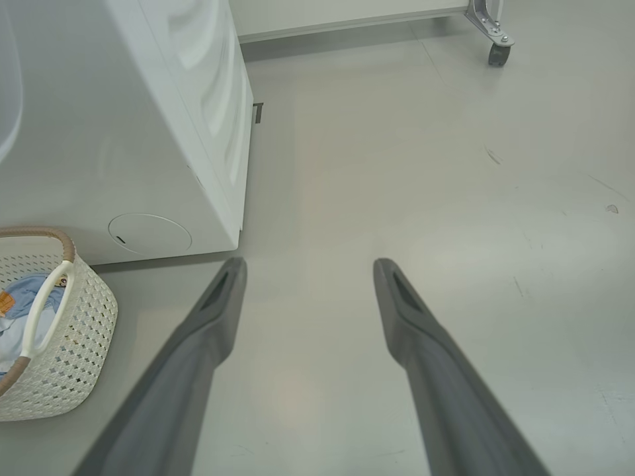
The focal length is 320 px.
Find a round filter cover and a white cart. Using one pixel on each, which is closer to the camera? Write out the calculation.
Round filter cover: at (147, 233), depth ~ 44.3 cm
White cart: at (495, 53), depth ~ 73.3 cm
Depths: 44.3 < 73.3
Answer: round filter cover
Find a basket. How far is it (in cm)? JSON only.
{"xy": [85, 318], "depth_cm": 39.2}
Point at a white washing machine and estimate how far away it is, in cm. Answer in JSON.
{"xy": [177, 132], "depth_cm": 32.0}
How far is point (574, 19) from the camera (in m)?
0.84
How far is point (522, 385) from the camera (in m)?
0.36
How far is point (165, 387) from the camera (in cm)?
6.2
